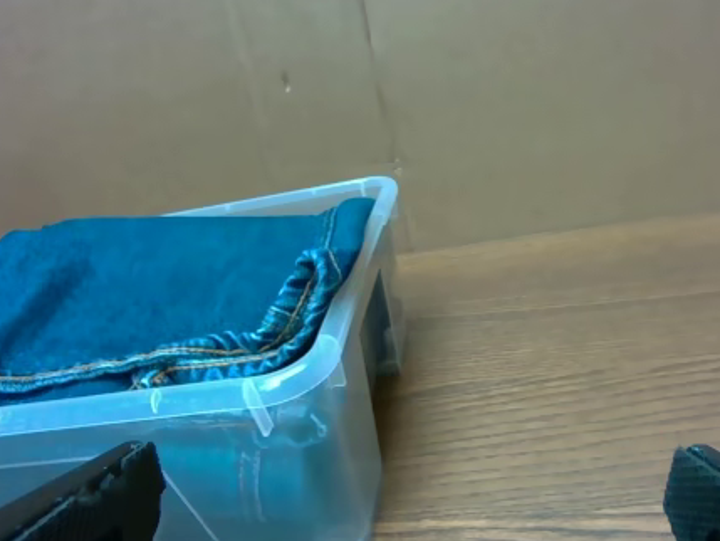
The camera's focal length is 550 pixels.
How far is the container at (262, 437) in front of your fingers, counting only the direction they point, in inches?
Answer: 4.5
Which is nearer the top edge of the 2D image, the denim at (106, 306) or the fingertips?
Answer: the denim at (106, 306)
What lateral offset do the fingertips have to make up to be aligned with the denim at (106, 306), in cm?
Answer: 20.1 to the left
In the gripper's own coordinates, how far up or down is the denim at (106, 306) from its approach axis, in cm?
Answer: 9.5 down
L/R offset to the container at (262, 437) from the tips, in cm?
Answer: 6.6 to the left
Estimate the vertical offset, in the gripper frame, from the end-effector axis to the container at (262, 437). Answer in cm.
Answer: 9.3 down
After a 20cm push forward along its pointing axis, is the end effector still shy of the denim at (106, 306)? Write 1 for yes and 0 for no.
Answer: 1
